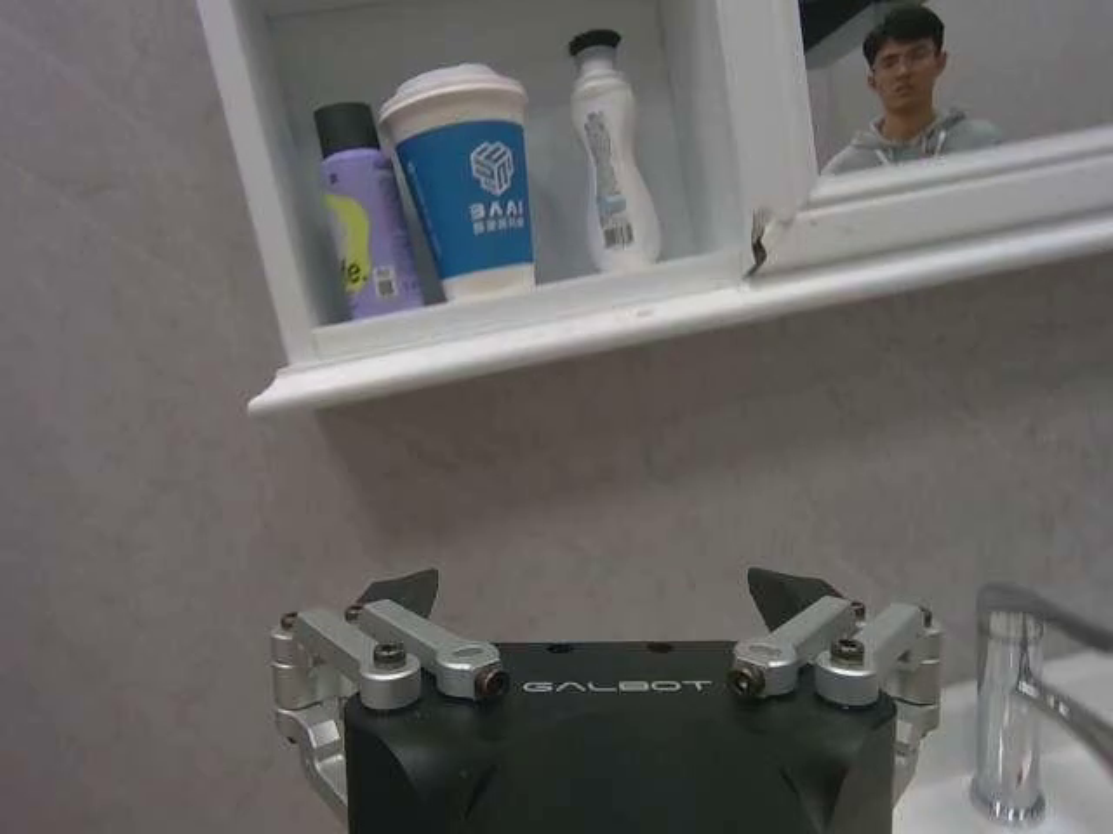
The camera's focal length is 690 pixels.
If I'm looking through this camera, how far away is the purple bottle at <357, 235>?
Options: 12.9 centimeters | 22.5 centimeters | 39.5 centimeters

39.5 centimeters

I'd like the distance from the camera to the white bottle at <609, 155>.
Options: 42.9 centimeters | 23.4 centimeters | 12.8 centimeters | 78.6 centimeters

42.9 centimeters

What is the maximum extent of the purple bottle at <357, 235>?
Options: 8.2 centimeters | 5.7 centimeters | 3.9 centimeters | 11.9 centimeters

11.9 centimeters

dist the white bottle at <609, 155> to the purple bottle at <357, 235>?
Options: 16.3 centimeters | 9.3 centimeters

16.3 centimeters

